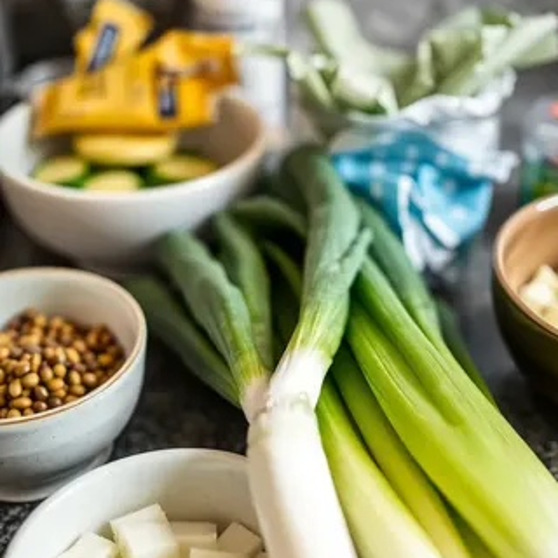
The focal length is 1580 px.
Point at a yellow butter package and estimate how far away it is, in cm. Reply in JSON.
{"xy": [140, 89], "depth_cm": 92.5}
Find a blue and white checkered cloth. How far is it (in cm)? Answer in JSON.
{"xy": [426, 183], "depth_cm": 88.1}
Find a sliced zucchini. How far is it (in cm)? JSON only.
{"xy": [124, 149], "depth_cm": 91.6}
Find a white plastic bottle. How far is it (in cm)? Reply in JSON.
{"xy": [244, 4], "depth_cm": 96.9}
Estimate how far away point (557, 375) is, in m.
0.777
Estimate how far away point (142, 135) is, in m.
0.933
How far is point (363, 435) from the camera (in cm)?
74.3
